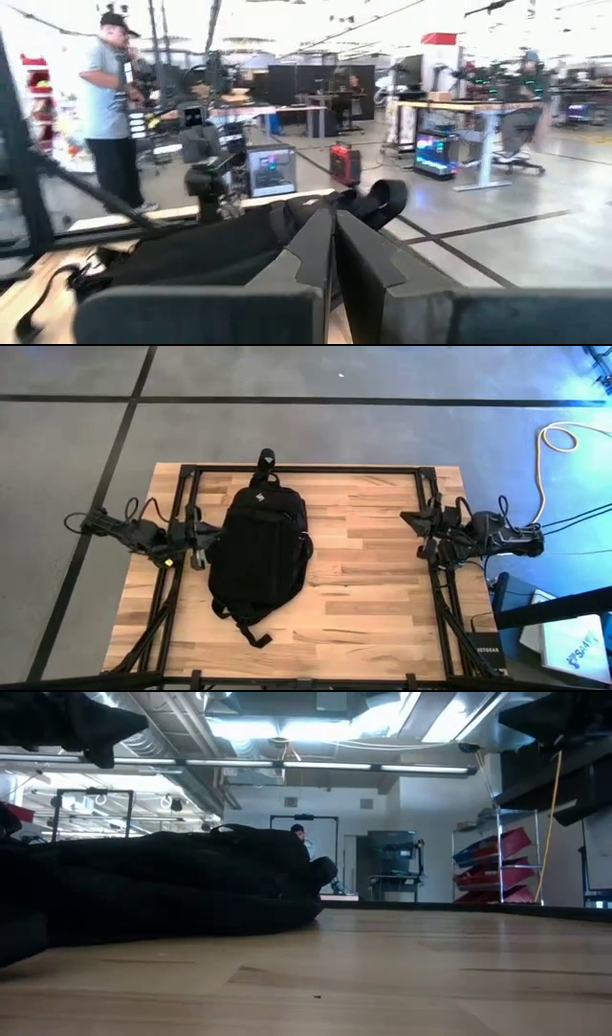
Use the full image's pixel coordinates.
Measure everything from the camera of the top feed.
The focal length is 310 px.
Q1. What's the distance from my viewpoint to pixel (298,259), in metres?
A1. 0.069 m

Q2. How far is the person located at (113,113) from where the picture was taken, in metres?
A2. 2.133 m

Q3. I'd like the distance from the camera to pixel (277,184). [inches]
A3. 120.1 in

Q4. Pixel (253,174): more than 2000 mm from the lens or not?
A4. yes

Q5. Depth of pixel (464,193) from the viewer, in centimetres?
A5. 297.6 cm

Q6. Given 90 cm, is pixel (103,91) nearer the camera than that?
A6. no

